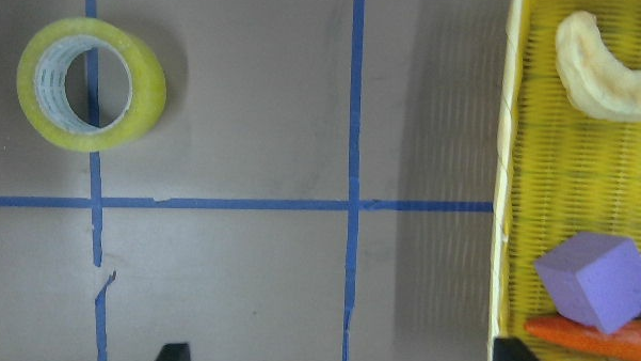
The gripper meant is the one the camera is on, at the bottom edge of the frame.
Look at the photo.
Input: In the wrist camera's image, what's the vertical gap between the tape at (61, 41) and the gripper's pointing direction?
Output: Up by 14.0 centimetres
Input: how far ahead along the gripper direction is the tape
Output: 25.8 centimetres
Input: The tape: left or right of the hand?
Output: Left
